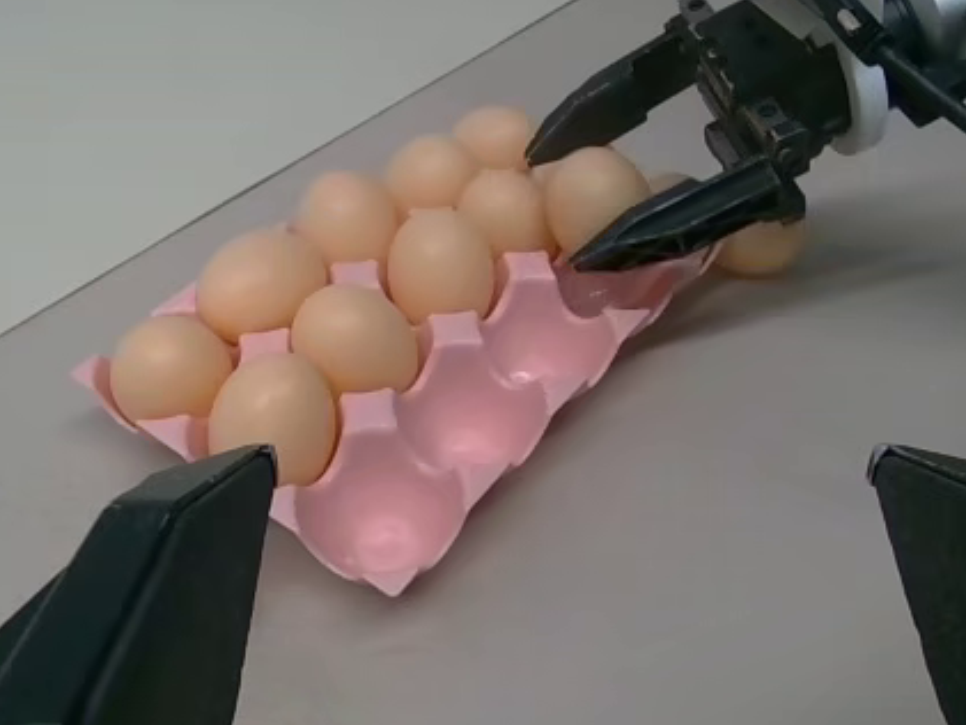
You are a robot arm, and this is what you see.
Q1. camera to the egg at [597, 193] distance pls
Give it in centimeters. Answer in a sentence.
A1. From where the picture was taken, the egg at [597, 193] is about 32.6 cm away.

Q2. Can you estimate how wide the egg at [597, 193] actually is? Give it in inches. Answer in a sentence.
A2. The real-world width of the egg at [597, 193] is close to 1.5 in.

